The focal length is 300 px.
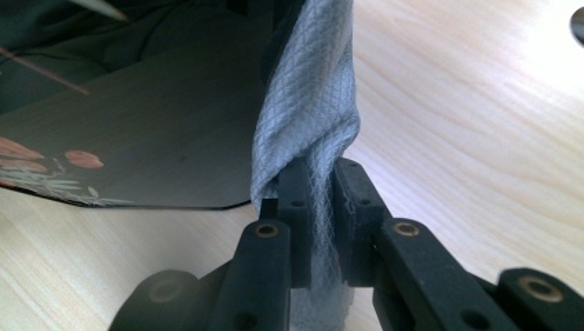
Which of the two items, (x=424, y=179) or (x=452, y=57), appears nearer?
(x=424, y=179)

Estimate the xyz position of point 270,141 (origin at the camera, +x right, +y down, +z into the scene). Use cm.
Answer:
(-0.7, -0.8, 9.5)

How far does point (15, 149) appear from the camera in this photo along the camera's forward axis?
12.6 centimetres

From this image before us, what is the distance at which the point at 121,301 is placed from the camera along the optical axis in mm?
195

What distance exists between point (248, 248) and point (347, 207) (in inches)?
1.15

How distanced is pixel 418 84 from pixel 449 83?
25mm

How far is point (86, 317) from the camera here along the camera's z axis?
0.633 ft

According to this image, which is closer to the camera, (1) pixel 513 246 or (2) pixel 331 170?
(2) pixel 331 170

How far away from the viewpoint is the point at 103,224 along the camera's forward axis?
0.684 feet

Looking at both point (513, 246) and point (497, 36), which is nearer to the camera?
point (513, 246)

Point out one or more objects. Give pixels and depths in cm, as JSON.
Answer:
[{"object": "bunched cloth", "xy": [310, 88], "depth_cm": 9.2}]

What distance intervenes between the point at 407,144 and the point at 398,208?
0.159 feet

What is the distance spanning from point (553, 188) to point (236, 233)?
22.4 cm

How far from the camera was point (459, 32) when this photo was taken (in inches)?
9.54

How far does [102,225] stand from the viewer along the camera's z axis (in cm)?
20.8

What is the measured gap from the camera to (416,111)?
0.23 m

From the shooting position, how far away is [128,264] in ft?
0.66

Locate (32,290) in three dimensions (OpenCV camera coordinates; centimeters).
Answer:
(-17.3, 8.3, 19.8)
